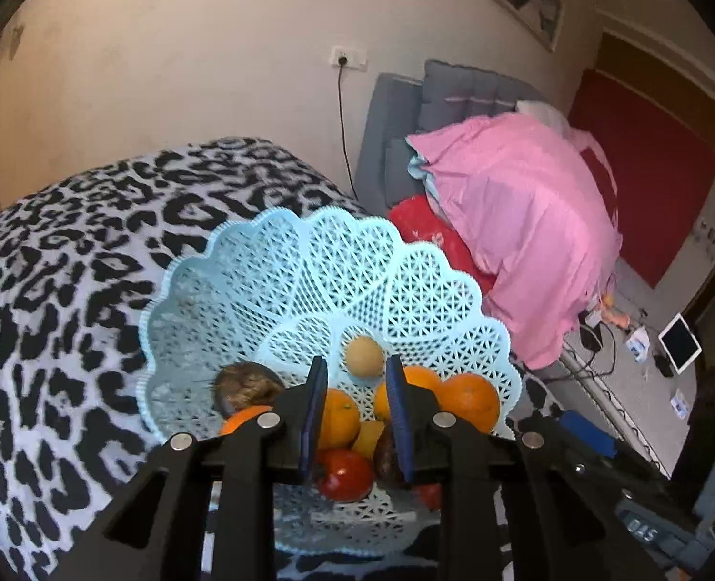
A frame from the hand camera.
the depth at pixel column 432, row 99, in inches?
approx. 42.1 in
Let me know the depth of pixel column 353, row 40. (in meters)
approx. 0.897 m
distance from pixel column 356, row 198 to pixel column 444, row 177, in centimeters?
approx. 51.1 cm
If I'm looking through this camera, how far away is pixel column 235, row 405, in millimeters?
approx. 131 mm
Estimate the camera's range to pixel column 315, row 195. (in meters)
approx. 0.341 m
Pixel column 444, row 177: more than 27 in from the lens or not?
yes
